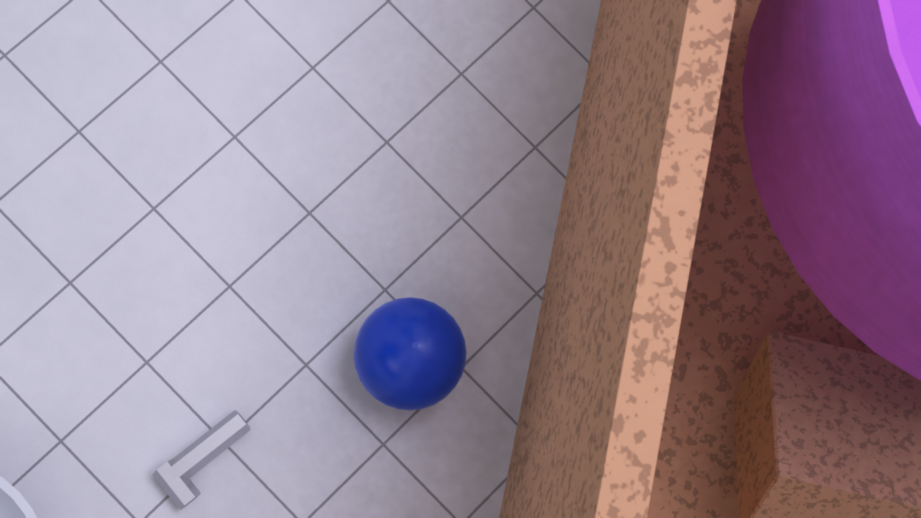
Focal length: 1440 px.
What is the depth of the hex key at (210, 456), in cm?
49.4
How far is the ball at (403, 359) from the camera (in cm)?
50.1
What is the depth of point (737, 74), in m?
0.56
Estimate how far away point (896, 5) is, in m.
0.47
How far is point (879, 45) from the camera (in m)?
0.35
